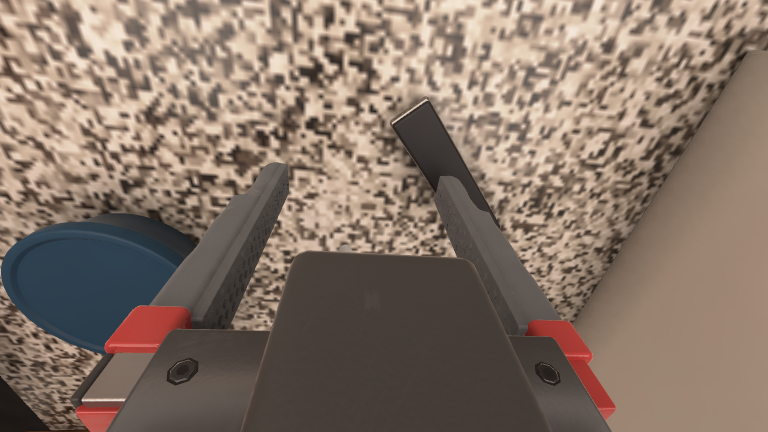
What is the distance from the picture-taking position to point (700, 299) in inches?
7.26

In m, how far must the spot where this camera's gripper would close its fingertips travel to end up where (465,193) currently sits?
0.054

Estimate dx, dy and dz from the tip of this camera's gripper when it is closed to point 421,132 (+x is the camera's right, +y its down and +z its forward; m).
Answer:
(0.031, -0.028, 0.001)

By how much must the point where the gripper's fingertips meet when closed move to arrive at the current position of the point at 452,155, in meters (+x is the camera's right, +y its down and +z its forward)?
(0.050, -0.017, 0.009)

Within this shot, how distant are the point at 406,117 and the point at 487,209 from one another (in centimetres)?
8.0

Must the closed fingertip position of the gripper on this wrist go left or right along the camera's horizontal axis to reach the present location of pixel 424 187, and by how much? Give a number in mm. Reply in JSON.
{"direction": "right", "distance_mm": 38}

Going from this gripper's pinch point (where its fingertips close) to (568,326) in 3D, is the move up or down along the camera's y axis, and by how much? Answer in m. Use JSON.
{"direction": "down", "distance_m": 0.048}

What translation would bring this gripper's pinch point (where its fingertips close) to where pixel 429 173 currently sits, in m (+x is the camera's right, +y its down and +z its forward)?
(0.038, -0.008, 0.014)

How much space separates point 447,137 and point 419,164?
0.071 feet

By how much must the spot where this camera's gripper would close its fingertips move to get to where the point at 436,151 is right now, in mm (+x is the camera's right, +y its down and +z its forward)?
(41, -19, 7)

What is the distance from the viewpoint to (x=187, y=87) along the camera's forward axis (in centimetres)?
16.3

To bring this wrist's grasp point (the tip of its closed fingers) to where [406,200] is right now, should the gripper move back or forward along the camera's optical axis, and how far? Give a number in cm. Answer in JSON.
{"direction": "forward", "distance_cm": 4.0}

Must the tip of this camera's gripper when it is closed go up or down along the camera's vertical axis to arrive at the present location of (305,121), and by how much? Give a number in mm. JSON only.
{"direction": "up", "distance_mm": 37}

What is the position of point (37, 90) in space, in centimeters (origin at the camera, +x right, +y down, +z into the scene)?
(-18.2, -6.6, 15.9)

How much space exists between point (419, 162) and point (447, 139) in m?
0.020

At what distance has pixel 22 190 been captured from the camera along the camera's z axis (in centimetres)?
18.7

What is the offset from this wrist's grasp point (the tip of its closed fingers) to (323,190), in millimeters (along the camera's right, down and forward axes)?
(-29, 1, 32)

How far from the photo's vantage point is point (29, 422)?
320 millimetres

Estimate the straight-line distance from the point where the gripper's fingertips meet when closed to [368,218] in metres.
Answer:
0.050

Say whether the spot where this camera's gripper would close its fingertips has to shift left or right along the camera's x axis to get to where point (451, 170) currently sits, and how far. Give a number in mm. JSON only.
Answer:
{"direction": "right", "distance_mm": 51}
